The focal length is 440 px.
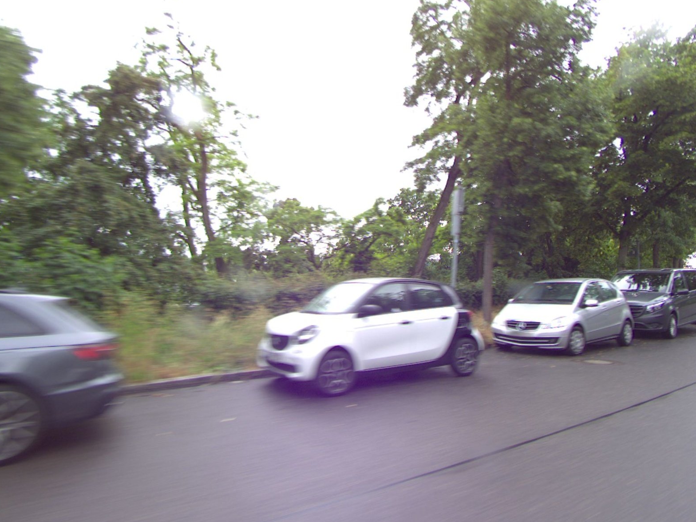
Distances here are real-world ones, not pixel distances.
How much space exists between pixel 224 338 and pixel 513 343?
6561mm

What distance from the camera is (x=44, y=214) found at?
35.8ft

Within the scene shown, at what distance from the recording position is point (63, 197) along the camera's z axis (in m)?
10.6

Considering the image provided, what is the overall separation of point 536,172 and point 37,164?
13907 mm

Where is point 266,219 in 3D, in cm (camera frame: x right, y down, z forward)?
(-319, -155, 1694)

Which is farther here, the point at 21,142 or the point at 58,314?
the point at 21,142

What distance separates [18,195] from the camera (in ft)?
36.3

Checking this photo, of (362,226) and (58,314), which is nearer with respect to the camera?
(58,314)

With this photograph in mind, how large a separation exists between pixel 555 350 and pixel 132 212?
1095 cm

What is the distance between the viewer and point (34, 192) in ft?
37.9

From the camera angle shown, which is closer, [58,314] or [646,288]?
[58,314]

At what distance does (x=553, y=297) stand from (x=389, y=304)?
5199mm

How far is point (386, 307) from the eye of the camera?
20.9ft

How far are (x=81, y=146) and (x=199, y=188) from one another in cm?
410

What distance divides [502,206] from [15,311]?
11.8 meters

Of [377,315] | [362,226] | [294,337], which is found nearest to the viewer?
[294,337]

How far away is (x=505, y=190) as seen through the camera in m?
12.8

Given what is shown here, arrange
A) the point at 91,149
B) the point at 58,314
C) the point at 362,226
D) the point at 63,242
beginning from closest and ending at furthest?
the point at 58,314, the point at 63,242, the point at 91,149, the point at 362,226

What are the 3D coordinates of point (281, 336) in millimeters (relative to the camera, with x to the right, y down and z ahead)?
(-932, 998, 5983)

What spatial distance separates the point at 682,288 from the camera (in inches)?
508

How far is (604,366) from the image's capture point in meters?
7.52

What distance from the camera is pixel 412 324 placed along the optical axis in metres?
6.54

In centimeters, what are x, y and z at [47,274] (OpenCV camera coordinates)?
(-681, 29, 950)
